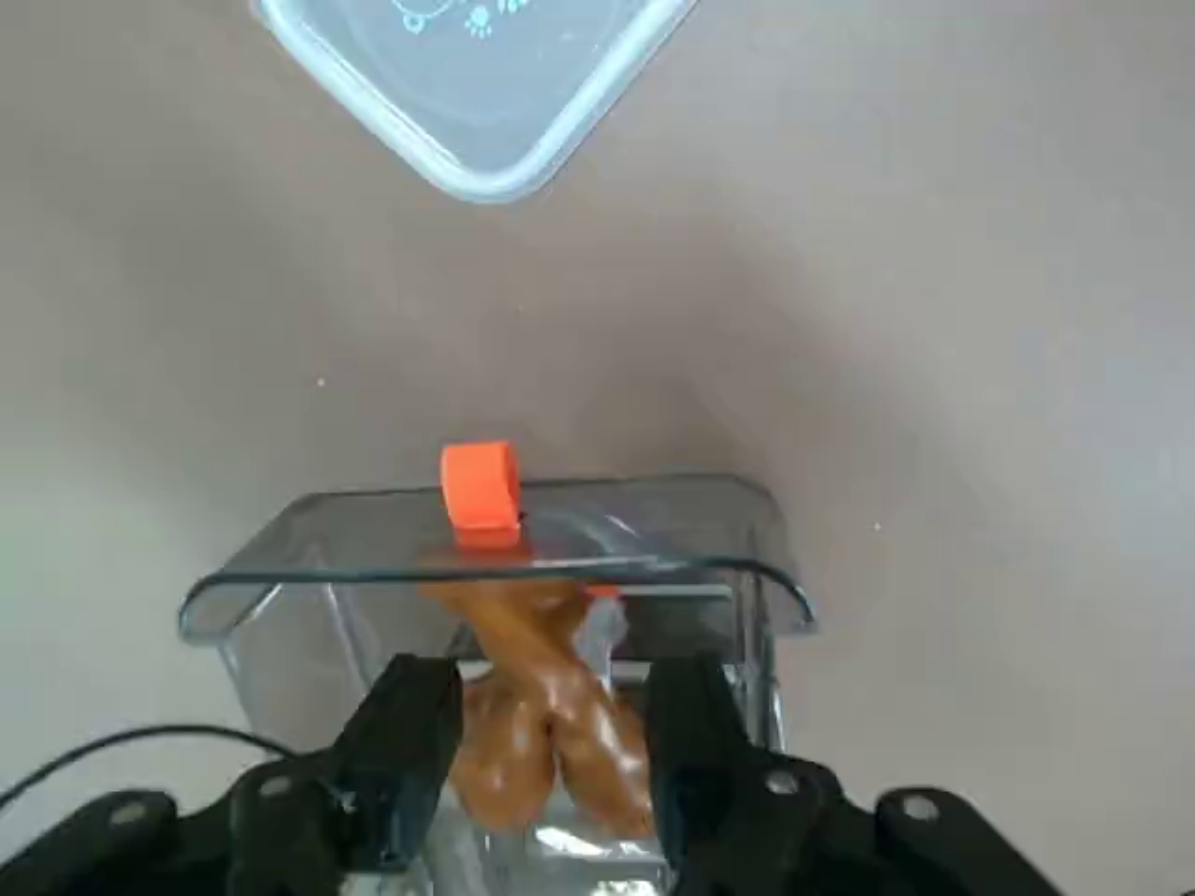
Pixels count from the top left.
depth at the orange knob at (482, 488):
152 millimetres.
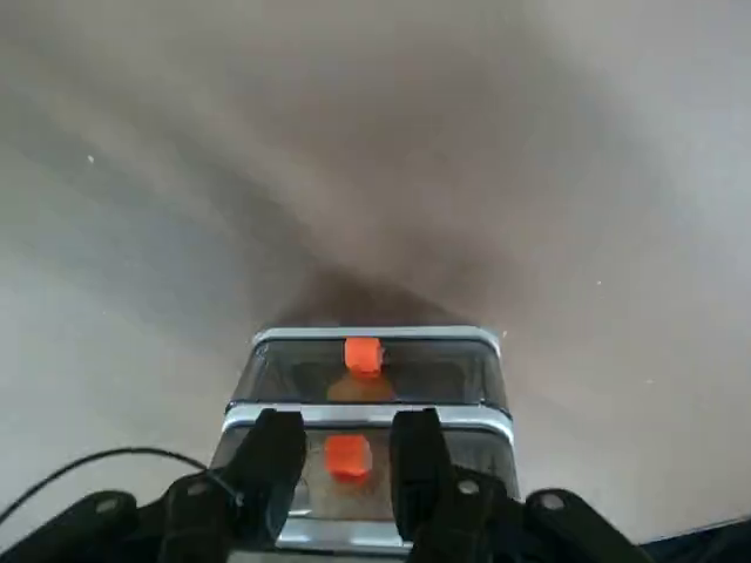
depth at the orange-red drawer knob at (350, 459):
169 millimetres.
